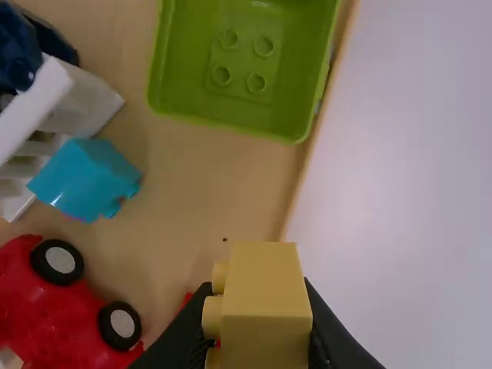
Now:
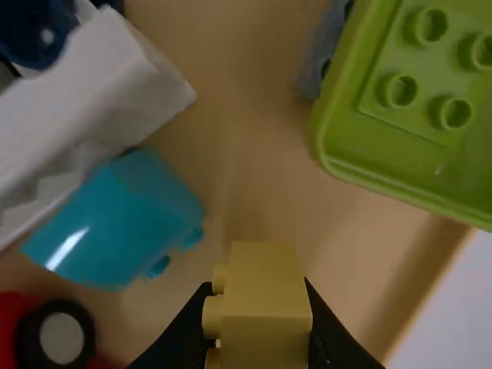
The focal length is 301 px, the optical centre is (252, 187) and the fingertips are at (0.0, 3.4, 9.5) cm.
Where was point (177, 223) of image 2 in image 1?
[118, 181]
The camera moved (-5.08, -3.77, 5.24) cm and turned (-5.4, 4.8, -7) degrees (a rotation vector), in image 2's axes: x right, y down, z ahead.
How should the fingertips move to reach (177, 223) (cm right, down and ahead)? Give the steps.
Same point in image 1: (118, 181)
Lens distortion: small
With the camera's turn undone = (118, 181) rotated by (5.4, -4.8, 7) degrees = (89, 133)
Parallax in y = 133 - 223 = -90 px
Pixels from centre = 133 - 187 = -54 px
Depth = (focal length * move down - pixels from centre * move ahead) / parallax = (301 * (-3.77) - (-54) * 5.24) / (-90) = (-1134.77 - (-282.96)) / (-90) = -851.81 / (-90) = 9.5 cm
Right of the camera = (x - centre x) * depth / focal length = (177 - 252) * 9.5 / 301 = -2.4 cm
Down from the camera = (y - centre y) * depth / focal length = (223 - 187) * 9.5 / 301 = 1.1 cm
Offset = (right, down, depth) - fingertips = (-2.4, 1.1, 9.5) - (0.0, 3.4, 9.5) = (-2.4, -2.3, 0.0) cm
Between the fingers? no
